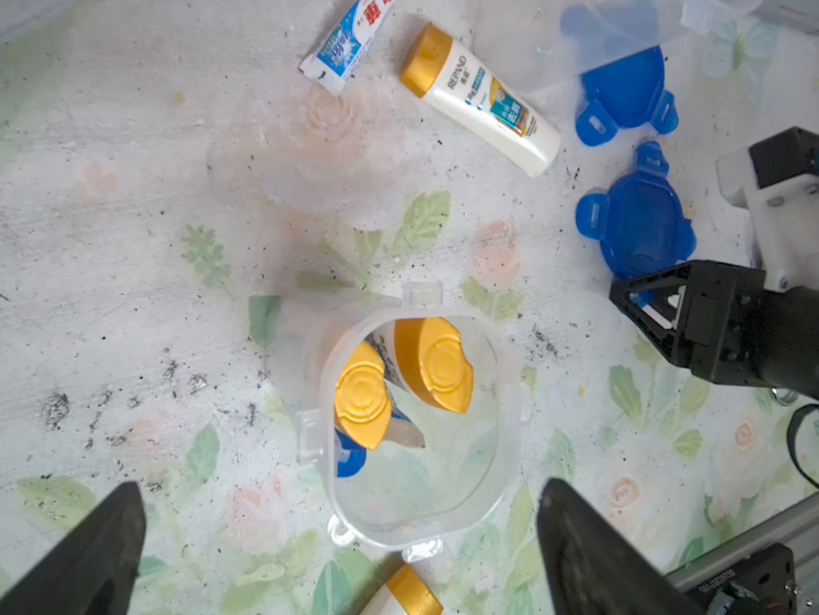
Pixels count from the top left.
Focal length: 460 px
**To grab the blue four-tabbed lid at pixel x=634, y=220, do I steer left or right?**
right

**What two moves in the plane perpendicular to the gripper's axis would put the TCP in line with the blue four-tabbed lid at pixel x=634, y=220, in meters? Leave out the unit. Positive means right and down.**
(0.23, 0.06)

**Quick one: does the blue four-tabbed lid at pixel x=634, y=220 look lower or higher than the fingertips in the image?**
higher

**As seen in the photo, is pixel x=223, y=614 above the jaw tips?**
no

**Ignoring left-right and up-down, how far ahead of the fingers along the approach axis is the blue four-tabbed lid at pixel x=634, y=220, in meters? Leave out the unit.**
0.28

